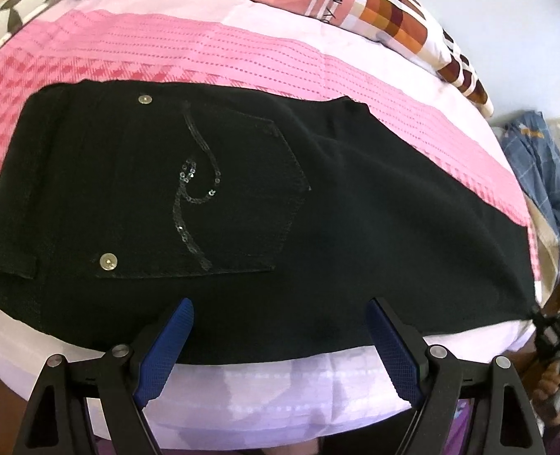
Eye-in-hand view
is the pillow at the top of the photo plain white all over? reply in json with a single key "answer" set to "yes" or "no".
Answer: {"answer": "no"}
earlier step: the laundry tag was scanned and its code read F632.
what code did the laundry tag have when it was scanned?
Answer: the laundry tag's code was F632.
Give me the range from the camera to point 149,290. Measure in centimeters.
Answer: 12.1
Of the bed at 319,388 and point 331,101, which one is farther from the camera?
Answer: point 331,101
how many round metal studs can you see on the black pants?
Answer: there are two round metal studs on them.
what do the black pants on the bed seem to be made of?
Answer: they seem to be made of a dark woven fabric, maybe denim.
